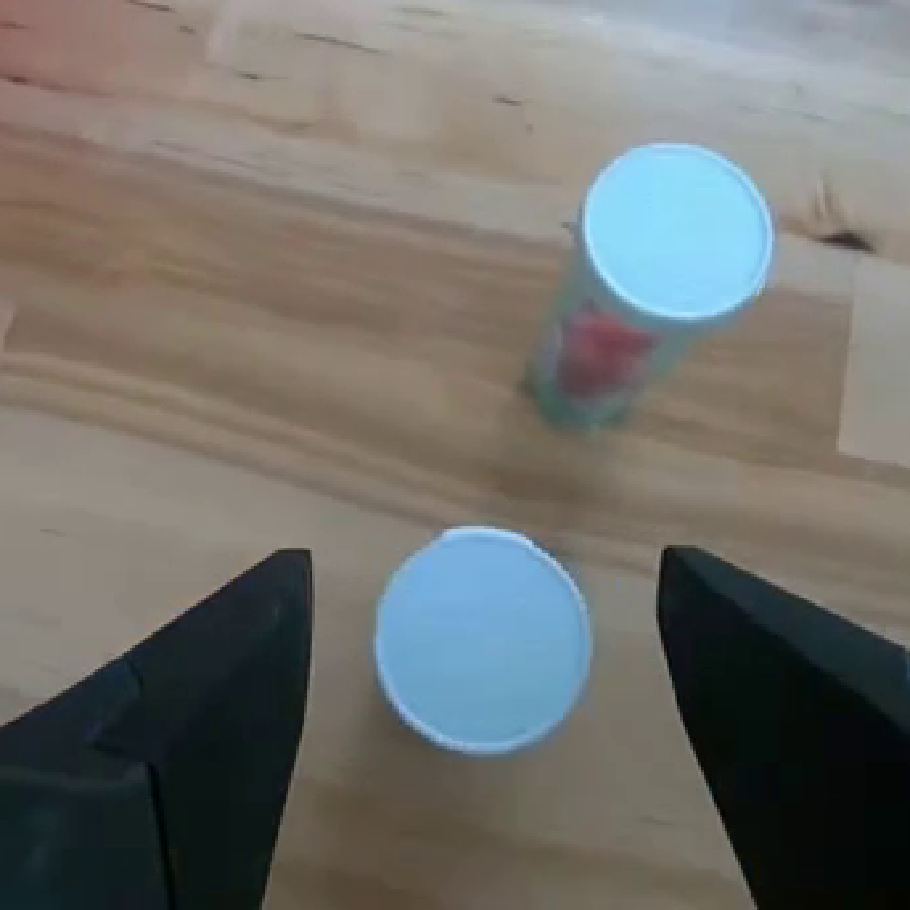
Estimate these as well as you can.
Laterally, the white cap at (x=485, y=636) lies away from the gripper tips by 0.3 cm left.
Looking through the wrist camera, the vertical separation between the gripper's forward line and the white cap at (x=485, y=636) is 0.1 cm down.
